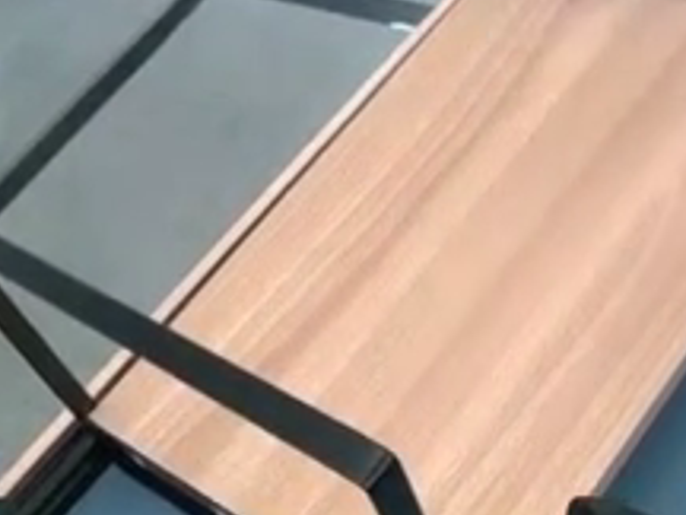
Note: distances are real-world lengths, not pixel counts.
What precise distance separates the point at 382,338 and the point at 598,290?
0.289ft

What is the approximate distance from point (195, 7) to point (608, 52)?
5.055 ft

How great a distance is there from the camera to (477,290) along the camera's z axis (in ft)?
1.464

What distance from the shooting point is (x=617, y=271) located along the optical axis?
1.431 ft

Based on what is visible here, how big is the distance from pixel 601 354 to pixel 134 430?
194 millimetres

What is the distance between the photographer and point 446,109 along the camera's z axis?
52.4cm

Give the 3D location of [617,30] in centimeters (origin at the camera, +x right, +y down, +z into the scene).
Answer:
(12.9, -10.7, 53.2)

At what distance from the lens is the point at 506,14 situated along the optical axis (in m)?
0.562

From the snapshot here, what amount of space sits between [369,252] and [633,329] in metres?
0.119

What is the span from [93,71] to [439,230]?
1.573m

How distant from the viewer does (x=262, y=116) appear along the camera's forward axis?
170.9cm

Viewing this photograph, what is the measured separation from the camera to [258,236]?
49.7 centimetres

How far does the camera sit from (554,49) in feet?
1.751

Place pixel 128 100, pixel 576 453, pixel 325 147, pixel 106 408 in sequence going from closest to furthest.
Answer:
pixel 576 453 < pixel 106 408 < pixel 325 147 < pixel 128 100

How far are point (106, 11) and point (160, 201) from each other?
0.590 meters

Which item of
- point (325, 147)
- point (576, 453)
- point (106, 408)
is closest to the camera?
point (576, 453)

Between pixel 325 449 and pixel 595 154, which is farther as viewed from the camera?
pixel 595 154

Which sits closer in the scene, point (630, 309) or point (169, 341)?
point (169, 341)

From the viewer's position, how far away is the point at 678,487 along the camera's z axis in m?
0.415

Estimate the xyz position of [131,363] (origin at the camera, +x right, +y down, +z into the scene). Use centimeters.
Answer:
(-9.8, 4.9, 46.8)

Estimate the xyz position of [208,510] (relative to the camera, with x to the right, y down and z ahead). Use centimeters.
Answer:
(-6.1, 11.4, 45.3)

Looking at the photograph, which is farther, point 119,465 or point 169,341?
point 119,465

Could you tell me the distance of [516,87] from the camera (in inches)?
20.57
